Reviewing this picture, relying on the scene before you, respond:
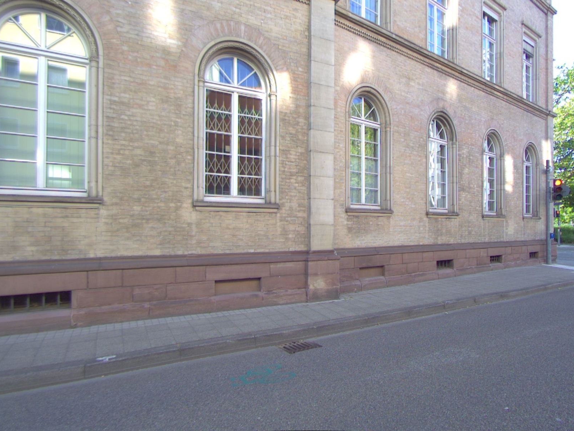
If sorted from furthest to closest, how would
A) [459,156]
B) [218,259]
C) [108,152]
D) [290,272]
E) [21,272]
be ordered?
[459,156]
[290,272]
[218,259]
[108,152]
[21,272]

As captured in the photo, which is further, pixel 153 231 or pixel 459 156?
pixel 459 156

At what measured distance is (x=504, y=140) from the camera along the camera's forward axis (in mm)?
12080

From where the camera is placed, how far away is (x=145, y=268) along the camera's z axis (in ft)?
18.7

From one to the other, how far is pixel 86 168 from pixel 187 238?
1757mm

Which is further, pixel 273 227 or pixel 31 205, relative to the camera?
pixel 273 227

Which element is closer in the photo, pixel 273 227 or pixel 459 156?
pixel 273 227

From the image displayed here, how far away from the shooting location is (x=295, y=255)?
677cm

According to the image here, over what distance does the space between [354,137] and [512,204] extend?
791 centimetres

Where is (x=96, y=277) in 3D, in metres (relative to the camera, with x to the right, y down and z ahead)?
(-2.79, 0.87, 5.41)

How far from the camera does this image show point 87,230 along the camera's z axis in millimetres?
5457

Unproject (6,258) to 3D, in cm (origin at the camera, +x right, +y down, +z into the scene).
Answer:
(-378, 56, 506)

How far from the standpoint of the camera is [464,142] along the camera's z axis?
10562 millimetres

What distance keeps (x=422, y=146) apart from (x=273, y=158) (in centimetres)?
483

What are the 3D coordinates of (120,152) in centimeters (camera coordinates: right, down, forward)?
(-255, -93, 563)

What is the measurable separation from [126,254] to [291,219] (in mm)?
2872

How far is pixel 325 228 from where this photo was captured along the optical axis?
23.1 ft

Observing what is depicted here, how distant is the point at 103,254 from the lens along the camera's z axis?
5.50m

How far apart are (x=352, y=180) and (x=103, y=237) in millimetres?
5309

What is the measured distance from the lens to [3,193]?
502cm

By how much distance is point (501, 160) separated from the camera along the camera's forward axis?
1191cm

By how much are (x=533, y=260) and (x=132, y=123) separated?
565 inches

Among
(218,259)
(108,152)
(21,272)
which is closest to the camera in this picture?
(21,272)
